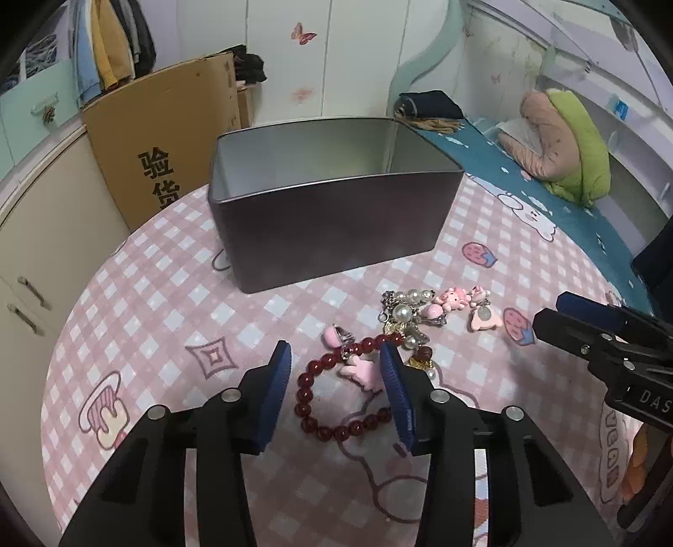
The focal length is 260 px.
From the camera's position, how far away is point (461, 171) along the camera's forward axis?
0.132m

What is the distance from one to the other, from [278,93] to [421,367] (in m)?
1.451

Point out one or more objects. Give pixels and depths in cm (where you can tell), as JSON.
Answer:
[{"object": "red bead bracelet", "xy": [332, 396]}, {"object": "small pink charm", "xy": [362, 372], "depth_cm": 12.3}, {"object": "metal tin", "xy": [332, 201], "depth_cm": 12.1}, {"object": "pink checked worktop", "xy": [159, 294], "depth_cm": 14.9}]

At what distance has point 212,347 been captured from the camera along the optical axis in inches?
5.17

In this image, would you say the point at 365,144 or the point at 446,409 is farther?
the point at 365,144

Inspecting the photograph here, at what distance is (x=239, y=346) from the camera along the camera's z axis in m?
0.133

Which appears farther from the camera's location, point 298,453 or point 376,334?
point 376,334

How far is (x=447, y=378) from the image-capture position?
0.419 feet

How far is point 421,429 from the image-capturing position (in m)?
0.064

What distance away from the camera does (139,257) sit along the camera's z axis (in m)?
0.167

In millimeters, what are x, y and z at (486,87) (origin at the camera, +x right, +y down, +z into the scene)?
(972, -1272, 1132)

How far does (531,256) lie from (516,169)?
3.991ft

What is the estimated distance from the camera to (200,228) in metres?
0.188

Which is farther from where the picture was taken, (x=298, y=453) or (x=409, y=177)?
(x=409, y=177)

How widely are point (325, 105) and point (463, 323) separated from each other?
145.7 cm

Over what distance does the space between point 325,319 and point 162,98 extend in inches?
28.56

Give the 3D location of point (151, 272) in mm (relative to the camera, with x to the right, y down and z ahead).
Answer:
(-140, -7, 159)

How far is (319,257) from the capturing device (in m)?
0.150
